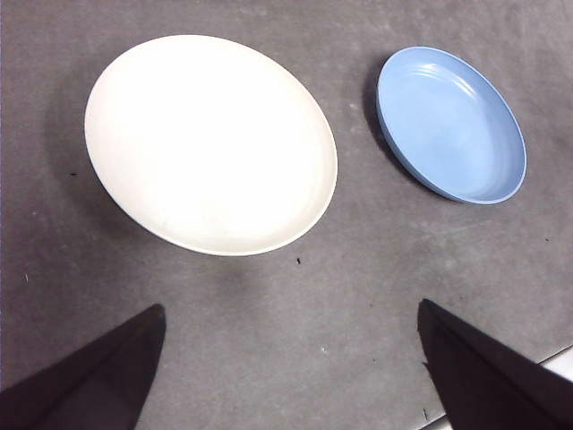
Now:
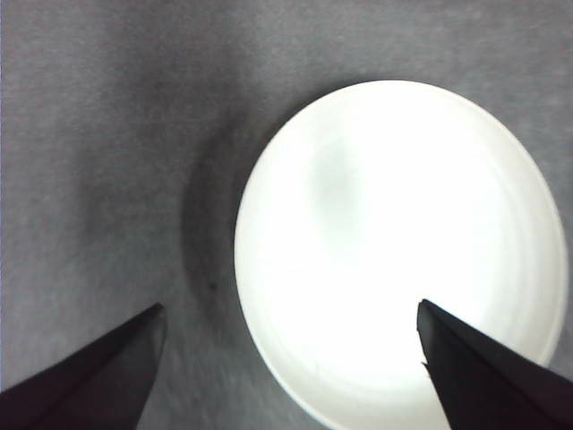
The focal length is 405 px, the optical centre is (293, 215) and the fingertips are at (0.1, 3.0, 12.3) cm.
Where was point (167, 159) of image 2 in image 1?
[31, 89]
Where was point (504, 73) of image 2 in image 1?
[287, 47]
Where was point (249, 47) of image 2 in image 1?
[93, 23]
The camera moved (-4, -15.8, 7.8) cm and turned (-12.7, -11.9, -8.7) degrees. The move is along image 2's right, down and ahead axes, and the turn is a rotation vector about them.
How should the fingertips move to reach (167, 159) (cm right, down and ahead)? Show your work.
Match in image 1: (31, 89)
Lens distortion: small
Corrected for the turn = (31, 89) rotated by (12.7, 11.9, 8.7) degrees = (145, -33)
Shift in y = -33 - 159 = -192 px
Pixels from centre = -33 - 215 = -248 px
Depth = (focal length · move down - pixels from centre · move ahead) / shift = (405 · (-15.8) - (-248) · 7.8) / (-192) = (-6399 - (-1934.4)) / (-192) = -4464.6 / (-192) = 23.3 cm
Right of the camera = (x - centre x) · depth / focal length = (167 - 293) · 23.3 / 405 = -7.2 cm
Down from the camera = (y - centre y) · depth / focal length = (159 - 215) · 23.3 / 405 = -3.2 cm
Offset = (right, down, depth) - fingertips = (-7.2, -3.2, 23.3) - (0.1, 3.0, 12.3) = (-7.3, -6.2, 11.0) cm
Between the fingers? no
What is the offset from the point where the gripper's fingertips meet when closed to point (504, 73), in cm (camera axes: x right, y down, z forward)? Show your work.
Match in image 1: (287, 47)
Lens distortion: small
Corrected for the turn = (287, 47) rotated by (12.7, 11.9, 8.7) degrees = (415, -69)
Shift in y = -69 - 73 = -142 px
Pixels from centre = -69 - 215 = -284 px
Depth = (focal length · move down - pixels from centre · move ahead) / shift = (405 · (-15.8) - (-284) · 7.8) / (-142) = (-6399 - (-2215.2)) / (-142) = -4183.8 / (-142) = 29.5 cm
Right of the camera ≈ 15.3 cm
Down from the camera ≈ -10.2 cm
Offset = (right, down, depth) - fingertips = (15.3, -10.2, 29.5) - (0.1, 3.0, 12.3) = (15.2, -13.2, 17.2) cm
Between the fingers? no
